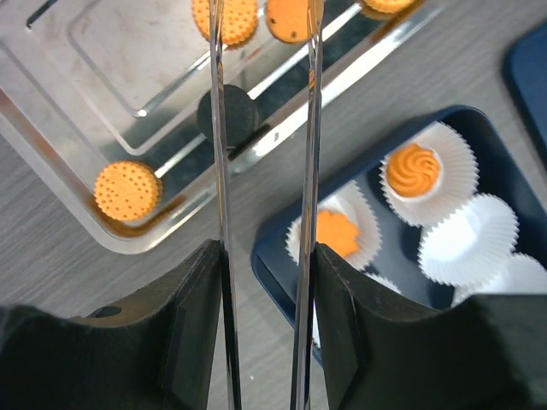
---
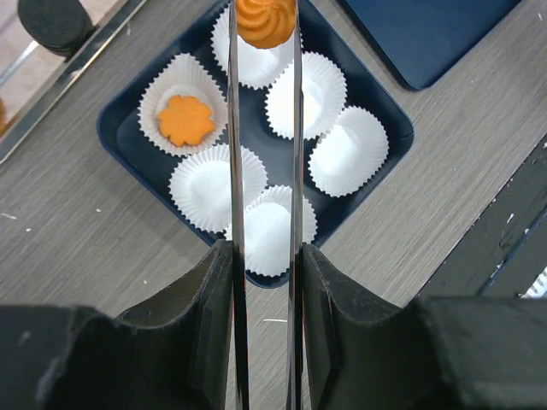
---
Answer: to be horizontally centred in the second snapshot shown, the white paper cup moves right.
